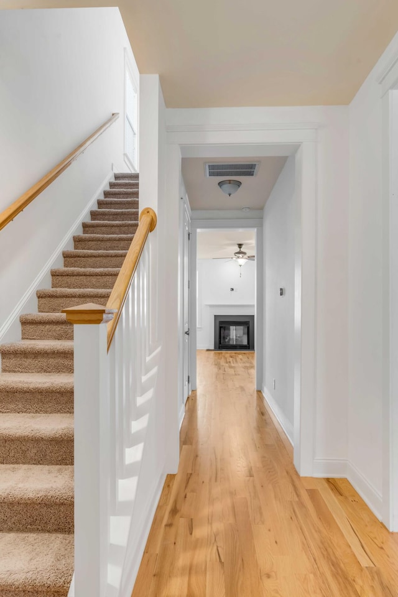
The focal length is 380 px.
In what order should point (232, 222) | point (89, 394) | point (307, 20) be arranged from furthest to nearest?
1. point (232, 222)
2. point (307, 20)
3. point (89, 394)

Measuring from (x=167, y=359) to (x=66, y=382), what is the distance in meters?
0.82

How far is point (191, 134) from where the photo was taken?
2.67 m

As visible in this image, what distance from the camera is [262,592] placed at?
1.54 m

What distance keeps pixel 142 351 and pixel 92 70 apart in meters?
3.62

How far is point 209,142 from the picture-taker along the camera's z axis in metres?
2.66

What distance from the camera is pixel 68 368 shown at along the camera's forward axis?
222 centimetres

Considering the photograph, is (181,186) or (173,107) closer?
(173,107)

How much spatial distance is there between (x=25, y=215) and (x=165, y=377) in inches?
58.8

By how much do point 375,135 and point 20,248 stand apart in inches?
92.4

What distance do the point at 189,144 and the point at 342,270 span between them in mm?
1385

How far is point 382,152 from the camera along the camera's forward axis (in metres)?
2.06

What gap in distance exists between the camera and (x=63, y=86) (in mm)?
3248

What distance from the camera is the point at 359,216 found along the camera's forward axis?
2408 mm

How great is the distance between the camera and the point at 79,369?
43.5 inches

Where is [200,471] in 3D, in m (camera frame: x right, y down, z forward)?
(0.01, 1.22, 2.66)

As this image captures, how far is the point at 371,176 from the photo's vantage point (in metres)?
2.23

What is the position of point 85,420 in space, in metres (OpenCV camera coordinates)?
(-0.34, 0.36, 1.12)

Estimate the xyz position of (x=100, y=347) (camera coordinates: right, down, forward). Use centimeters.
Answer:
(-29, 15, 112)

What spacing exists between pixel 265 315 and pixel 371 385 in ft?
9.48

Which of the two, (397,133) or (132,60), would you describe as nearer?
(397,133)

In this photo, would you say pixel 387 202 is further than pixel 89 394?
Yes

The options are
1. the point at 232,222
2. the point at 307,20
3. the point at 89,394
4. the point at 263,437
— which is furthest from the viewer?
the point at 232,222
